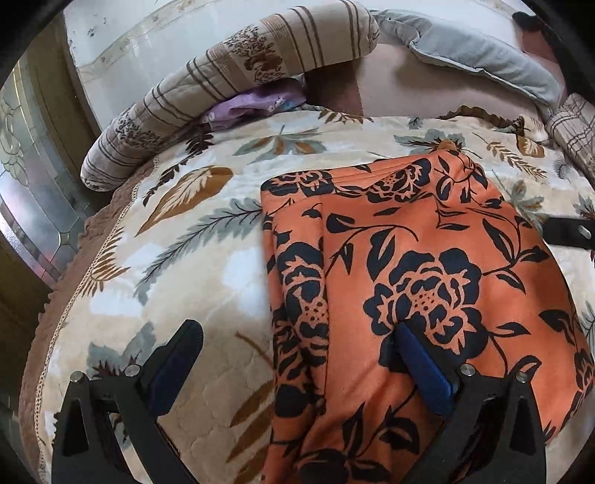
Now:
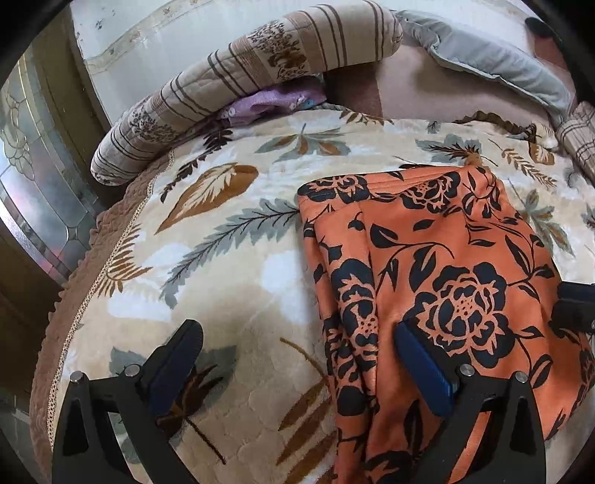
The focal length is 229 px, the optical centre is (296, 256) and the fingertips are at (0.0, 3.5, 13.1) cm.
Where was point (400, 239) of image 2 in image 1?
[357, 223]
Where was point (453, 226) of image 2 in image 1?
[420, 210]
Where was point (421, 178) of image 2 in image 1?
[390, 169]
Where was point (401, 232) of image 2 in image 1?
[359, 217]
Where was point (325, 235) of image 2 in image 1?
[278, 224]
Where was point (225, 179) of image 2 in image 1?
[201, 181]
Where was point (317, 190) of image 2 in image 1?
[279, 185]
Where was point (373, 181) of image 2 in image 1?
[339, 175]
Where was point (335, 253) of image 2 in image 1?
[283, 239]
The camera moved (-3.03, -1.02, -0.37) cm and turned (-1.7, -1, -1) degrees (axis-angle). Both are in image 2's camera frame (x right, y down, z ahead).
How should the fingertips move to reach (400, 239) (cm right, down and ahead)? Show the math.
In image 1: (357, 223)
Lens distortion: too large to triangulate
Depth by eye ≈ 14.2 cm
Right of the camera ≈ 7.0 cm
Down from the camera ≈ -1.1 cm
From the fingertips = (right, down, depth) - fingertips = (7.0, -1.1, 14.2) - (0.0, 3.5, 13.1) = (7.0, -4.6, 1.1) cm
Between the fingers? no
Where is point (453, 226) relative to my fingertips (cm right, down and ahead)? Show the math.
In image 1: (420, 210)
Lens distortion: too large to triangulate
Depth by eye ≈ 13.7 cm
Right of the camera ≈ 11.4 cm
Down from the camera ≈ -2.1 cm
From the fingertips = (right, down, depth) - fingertips = (11.4, -2.1, 13.7) - (0.0, 3.5, 13.1) = (11.4, -5.6, 0.6) cm
Between the fingers? no
